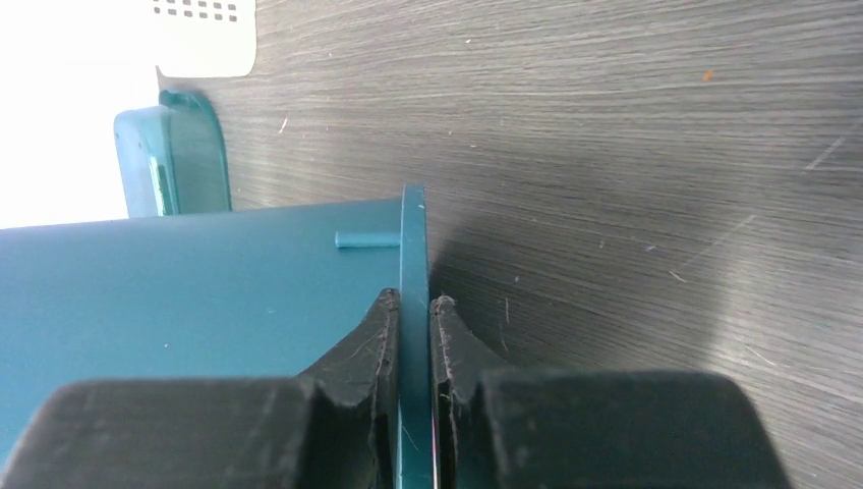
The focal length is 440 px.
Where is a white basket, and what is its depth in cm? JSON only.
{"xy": [205, 46], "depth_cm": 45.9}
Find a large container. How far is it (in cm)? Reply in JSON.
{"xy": [223, 294], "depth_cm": 15.5}
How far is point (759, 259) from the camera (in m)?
0.19
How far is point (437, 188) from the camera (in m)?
0.32
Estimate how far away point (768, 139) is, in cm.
17.8
